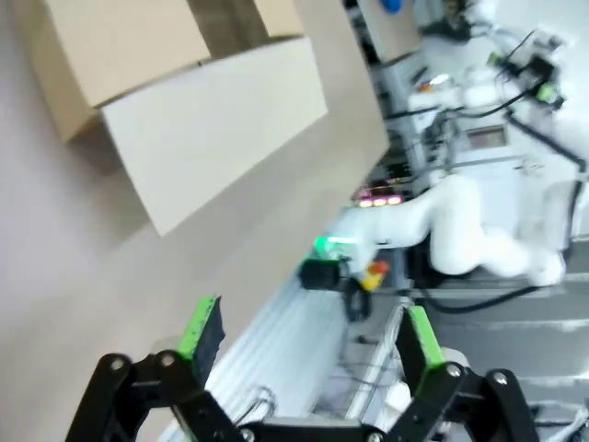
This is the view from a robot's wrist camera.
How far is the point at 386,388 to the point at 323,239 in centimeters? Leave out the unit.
50.4
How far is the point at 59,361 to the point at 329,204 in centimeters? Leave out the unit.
54.3
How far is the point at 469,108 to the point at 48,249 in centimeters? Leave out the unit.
184.9
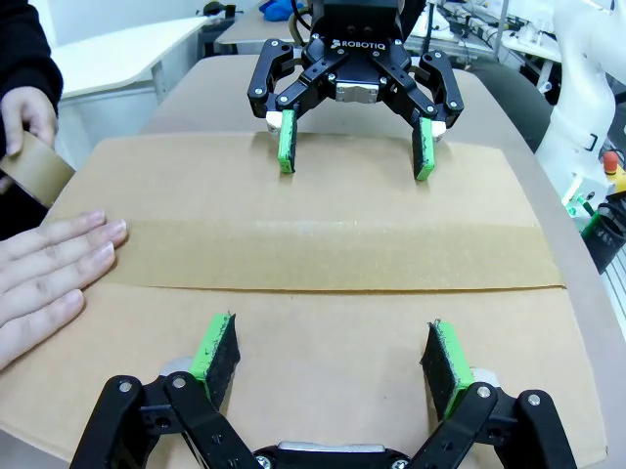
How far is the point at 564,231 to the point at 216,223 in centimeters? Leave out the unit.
38.0
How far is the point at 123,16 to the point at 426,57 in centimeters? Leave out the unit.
201.1
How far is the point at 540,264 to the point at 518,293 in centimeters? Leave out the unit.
3.0
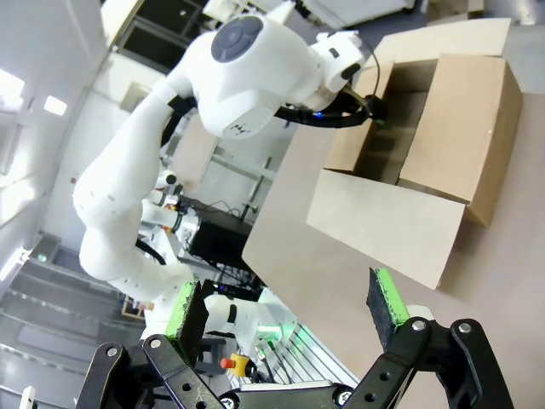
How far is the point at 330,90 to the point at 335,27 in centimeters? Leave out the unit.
250.7
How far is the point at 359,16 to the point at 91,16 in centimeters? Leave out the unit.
393.9
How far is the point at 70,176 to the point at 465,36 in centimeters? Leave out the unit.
717.1
